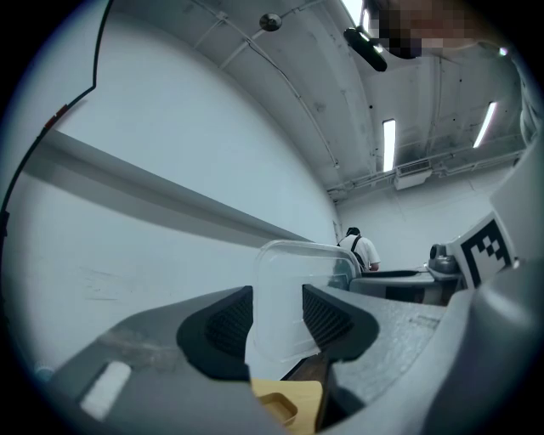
Guess how far the surface at (252, 124) is from the lens.
=> 106.5 cm
Who's farther from the camera here, the surface at (162, 273) or the surface at (356, 221)?
=> the surface at (356, 221)
between the surface at (161, 268) and the surface at (205, 144) which is further from camera
=> the surface at (205, 144)
